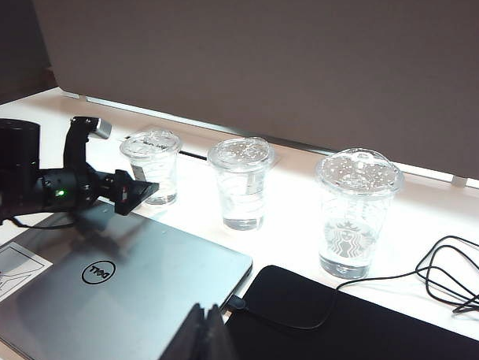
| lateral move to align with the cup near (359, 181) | right by 5.2 in |
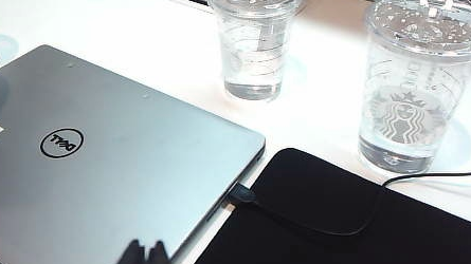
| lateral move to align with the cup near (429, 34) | right by 7.1 in |
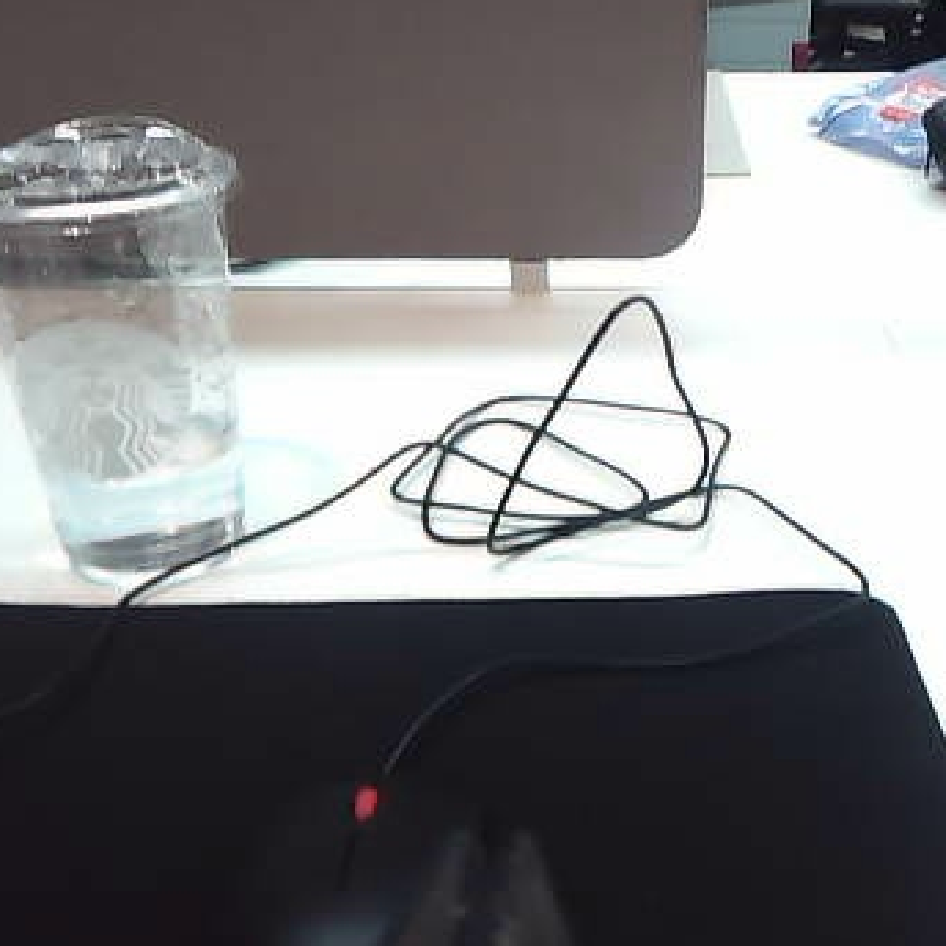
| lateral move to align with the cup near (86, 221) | left by 6.4 in |
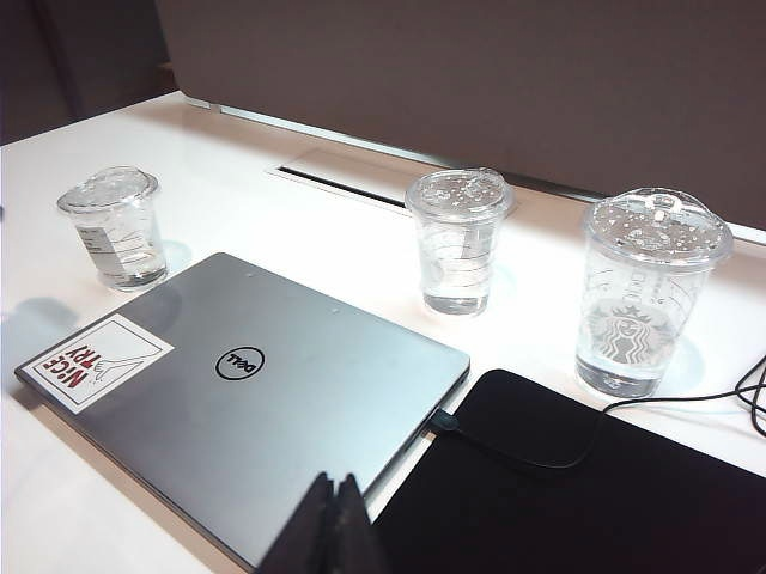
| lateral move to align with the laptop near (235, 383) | left by 4.8 in |
